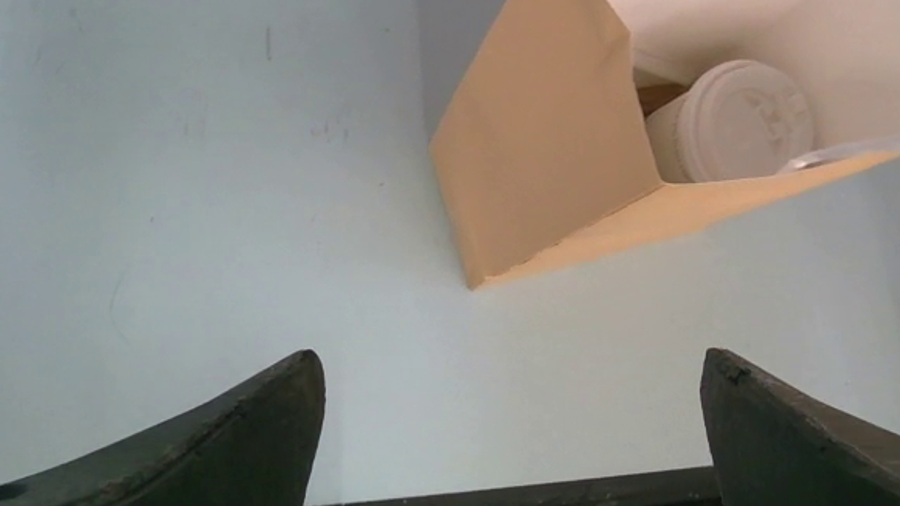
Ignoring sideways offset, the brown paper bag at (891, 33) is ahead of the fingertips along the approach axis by 24.8 cm.
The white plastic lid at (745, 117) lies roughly 31.2 cm from the fingertips.
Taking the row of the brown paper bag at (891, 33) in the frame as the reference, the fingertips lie below it.
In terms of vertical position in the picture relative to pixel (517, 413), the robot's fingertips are further up.
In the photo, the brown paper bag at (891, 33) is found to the right of the gripper.
